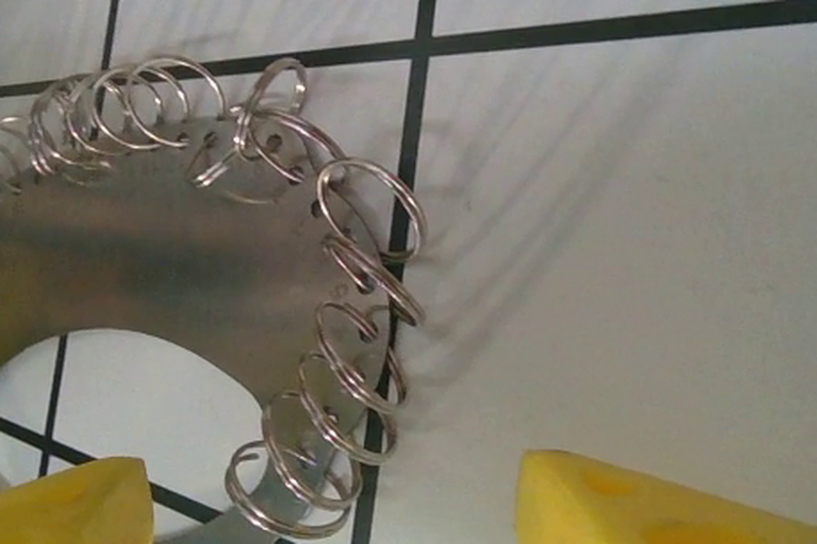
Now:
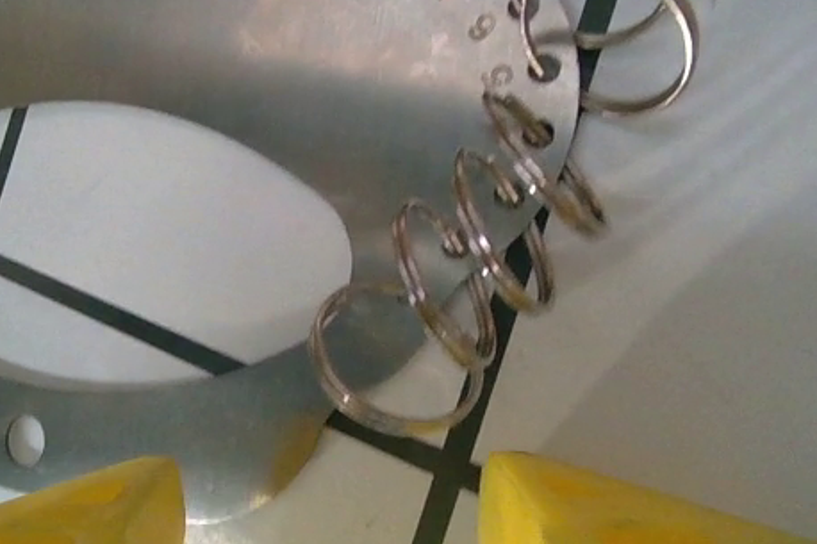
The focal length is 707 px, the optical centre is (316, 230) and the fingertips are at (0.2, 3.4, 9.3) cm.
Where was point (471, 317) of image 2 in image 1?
[347, 464]
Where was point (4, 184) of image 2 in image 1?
[59, 392]
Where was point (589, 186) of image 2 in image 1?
[402, 368]
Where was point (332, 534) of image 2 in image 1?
out of view
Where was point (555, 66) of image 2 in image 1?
[372, 281]
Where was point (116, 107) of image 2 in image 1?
[116, 332]
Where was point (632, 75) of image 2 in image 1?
[420, 284]
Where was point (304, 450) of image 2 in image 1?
out of view
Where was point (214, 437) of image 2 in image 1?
out of view
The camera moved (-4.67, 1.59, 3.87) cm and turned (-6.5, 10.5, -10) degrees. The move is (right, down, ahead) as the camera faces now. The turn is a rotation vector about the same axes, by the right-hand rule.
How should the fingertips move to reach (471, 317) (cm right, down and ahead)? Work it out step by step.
In image 1: (347, 464)
Lens distortion: small
With the camera's turn undone = (347, 464) rotated by (6.5, -10.5, 10) degrees = (185, 371)
Parallax in x = 185 - 471 = -286 px
Pixels from centre = 185 - 316 = -131 px
Depth = (focal length * move right - pixels from centre * move ahead) / parallax = (707 * (-4.67) - (-131) * 3.87) / (-286) = (-3301.69 - (-506.97)) / (-286) = -2794.72 / (-286) = 9.8 cm
Right of the camera = (x - centre x) * depth / focal length = (471 - 316) * 9.8 / 707 = 2.1 cm
Down from the camera = (y - centre y) * depth / focal length = (317 - 230) * 9.8 / 707 = 1.2 cm
From the fingertips = (right, down, depth) - fingertips = (2.1, 1.2, 9.8) - (0.2, 3.4, 9.3) = (1.9, -2.2, 0.5) cm
Is that point where the fingertips would close? maybe
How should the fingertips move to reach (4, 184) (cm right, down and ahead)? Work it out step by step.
In image 1: (59, 392)
Lens distortion: small
With the camera's turn undone = (59, 392) rotated by (6.5, -10.5, 10) degrees = (-114, 258)
Parallax in x = -114 - 4 = -118 px
Pixels from centre = -114 - 316 = -430 px
Depth = (focal length * move right - pixels from centre * move ahead) / parallax = (707 * (-4.67) - (-430) * 3.87) / (-118) = (-3301.69 - (-1664.1)) / (-118) = -1637.59 / (-118) = 13.9 cm
Right of the camera = (x - centre x) * depth / focal length = (4 - 316) * 13.9 / 707 = -6.1 cm
Down from the camera = (y - centre y) * depth / focal length = (184 - 230) * 13.9 / 707 = -0.9 cm
From the fingertips = (right, down, depth) - fingertips = (-6.1, -0.9, 13.9) - (0.2, 3.4, 9.3) = (-6.3, -4.3, 4.6) cm
Is that point where the fingertips would close? no
